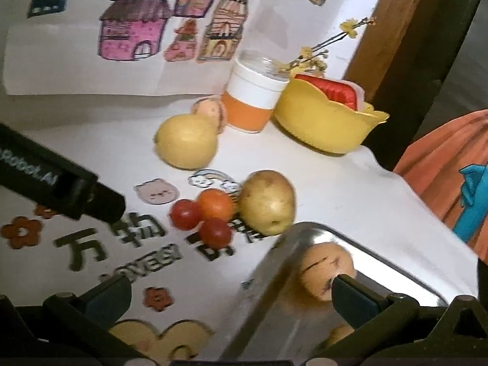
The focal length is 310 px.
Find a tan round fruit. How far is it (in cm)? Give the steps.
Position in the image: (187, 140)
Edges: (154, 141), (217, 141)
Span in pixels = 217 - 154 = 63 px
Physical span: about 6.1 cm
Depth = focal length * physical span / span in pixels = 310 * 6.1 / 63 = 30.0 cm
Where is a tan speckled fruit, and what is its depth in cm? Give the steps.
Position in the image: (268, 205)
Edges: (266, 170), (266, 235)
Span in pixels = 235 - 170 = 65 px
Physical span: about 5.4 cm
Depth = focal length * physical span / span in pixels = 310 * 5.4 / 65 = 25.8 cm
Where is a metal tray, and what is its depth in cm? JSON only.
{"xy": [272, 321], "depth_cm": 20.0}
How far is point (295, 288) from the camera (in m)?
0.232
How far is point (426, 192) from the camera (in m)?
0.720
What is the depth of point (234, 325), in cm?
17.5
